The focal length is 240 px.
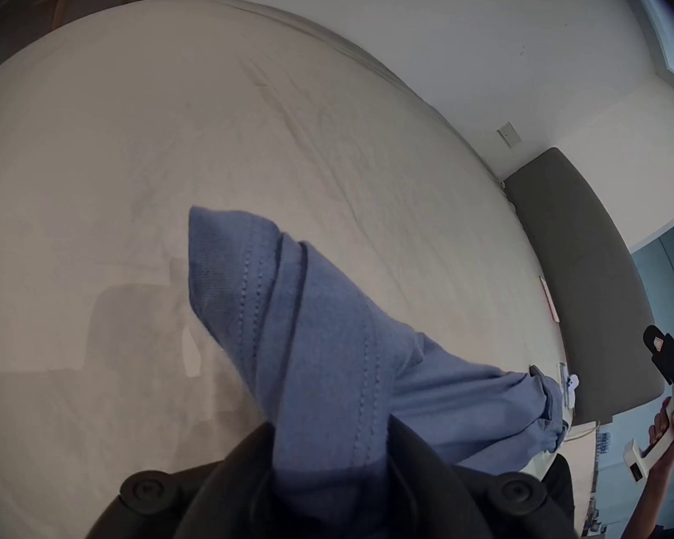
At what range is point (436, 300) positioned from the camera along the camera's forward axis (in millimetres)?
225

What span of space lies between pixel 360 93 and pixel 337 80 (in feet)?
0.18

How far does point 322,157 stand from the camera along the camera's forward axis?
0.22m

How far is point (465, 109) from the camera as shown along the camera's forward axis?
1027 mm

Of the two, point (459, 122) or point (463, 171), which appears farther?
point (459, 122)

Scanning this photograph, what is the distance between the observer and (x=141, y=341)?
0.08 meters

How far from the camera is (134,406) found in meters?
0.07

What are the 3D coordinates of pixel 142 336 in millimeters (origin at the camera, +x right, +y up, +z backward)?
(-89, -29, -85)

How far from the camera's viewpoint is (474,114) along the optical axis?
103.8cm

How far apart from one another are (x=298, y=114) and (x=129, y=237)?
8.80 inches

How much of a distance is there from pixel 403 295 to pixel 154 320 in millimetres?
177

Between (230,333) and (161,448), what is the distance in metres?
0.07

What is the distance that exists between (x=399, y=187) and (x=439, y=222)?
0.255 ft

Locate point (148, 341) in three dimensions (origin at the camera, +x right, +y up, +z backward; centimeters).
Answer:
(-8.6, -3.1, -8.5)

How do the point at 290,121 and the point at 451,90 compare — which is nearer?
the point at 290,121

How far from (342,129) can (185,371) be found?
0.30m

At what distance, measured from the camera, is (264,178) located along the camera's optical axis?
16.8cm

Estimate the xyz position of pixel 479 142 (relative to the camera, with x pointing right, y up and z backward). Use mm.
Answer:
(854, 782, -1184)

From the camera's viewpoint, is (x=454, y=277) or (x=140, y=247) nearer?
(x=140, y=247)

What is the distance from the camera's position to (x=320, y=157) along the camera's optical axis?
0.721 feet

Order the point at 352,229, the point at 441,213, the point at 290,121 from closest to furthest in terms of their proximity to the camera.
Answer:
the point at 352,229
the point at 290,121
the point at 441,213

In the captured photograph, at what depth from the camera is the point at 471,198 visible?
51.2 cm

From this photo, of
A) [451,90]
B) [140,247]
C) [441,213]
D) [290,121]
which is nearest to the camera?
[140,247]
